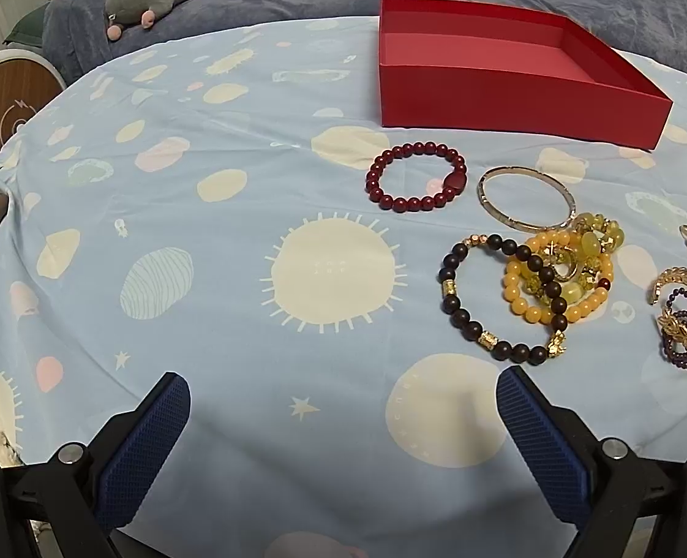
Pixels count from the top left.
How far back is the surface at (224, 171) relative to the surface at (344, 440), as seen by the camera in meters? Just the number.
0.105
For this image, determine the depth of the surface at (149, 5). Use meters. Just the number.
0.784
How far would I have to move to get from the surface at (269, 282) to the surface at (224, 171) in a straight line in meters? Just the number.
0.102
